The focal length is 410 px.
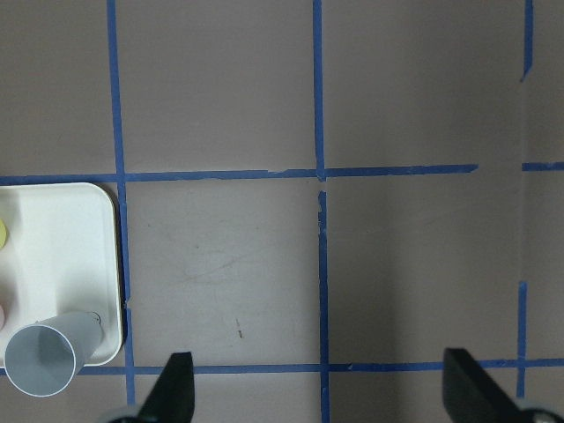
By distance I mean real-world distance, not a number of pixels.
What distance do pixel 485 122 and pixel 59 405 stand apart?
62.7 cm

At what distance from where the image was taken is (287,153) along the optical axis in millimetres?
486

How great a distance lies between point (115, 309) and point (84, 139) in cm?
20.9

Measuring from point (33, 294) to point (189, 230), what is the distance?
0.686 ft

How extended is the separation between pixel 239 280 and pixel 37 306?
9.88 inches

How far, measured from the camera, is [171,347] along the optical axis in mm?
506

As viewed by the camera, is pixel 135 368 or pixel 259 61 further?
pixel 135 368

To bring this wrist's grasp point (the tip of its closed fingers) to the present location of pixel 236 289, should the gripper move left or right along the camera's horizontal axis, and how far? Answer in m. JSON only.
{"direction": "left", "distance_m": 0.071}

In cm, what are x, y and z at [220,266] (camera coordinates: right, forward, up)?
(-7.7, 49.7, -6.5)

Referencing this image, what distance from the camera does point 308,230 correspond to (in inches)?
19.38

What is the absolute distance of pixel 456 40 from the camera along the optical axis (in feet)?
1.553

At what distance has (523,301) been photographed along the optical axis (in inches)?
19.48

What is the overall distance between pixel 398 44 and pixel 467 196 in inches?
7.70

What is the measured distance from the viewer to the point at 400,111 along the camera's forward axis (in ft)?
1.575

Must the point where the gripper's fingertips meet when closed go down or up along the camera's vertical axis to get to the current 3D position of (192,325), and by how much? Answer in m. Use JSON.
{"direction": "down", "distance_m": 0.081}

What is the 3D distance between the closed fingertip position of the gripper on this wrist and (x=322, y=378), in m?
0.377

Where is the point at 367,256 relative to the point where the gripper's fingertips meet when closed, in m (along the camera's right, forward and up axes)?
(0.088, 0.333, 0.006)

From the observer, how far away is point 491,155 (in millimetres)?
483

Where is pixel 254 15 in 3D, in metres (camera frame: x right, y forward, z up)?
(-0.035, 0.474, 0.230)

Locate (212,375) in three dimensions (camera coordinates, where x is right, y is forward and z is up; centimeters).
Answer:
(-8.9, 50.8, -20.2)

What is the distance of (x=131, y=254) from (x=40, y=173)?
14.6cm

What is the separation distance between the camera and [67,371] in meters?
0.455

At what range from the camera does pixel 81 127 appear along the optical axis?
19.18 inches
